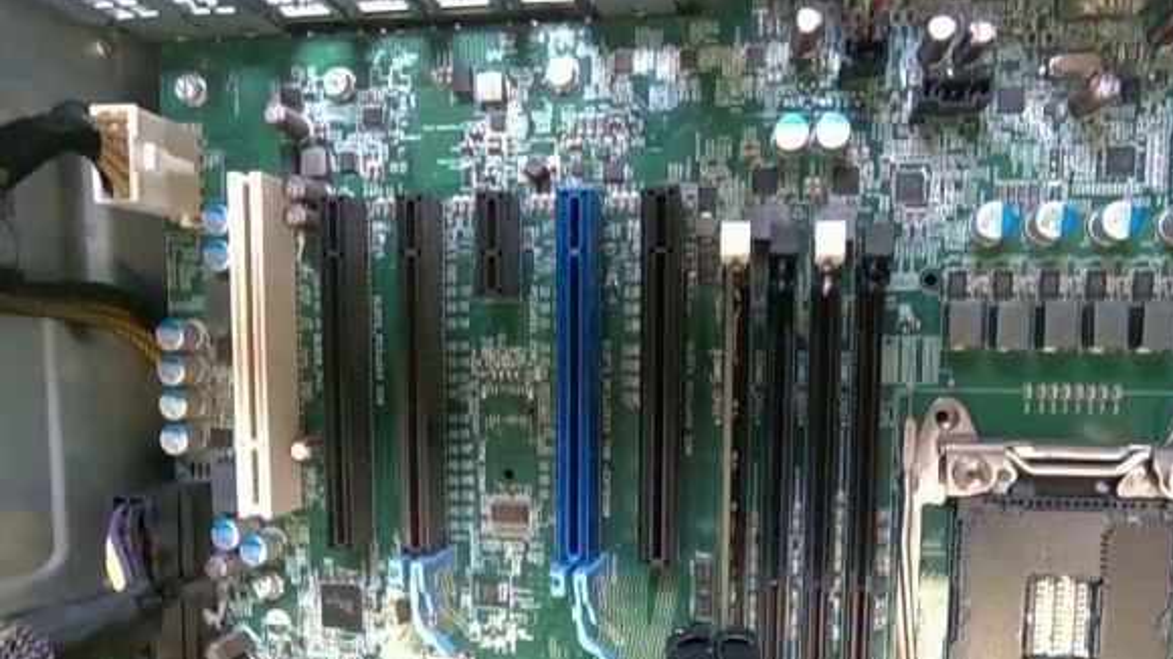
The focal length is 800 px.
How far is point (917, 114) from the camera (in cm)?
17.9
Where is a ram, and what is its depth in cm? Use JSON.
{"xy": [739, 435], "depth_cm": 19.1}
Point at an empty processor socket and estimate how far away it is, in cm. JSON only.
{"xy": [1062, 607], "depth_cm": 18.4}
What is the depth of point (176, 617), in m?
0.203
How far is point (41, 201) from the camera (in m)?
0.182
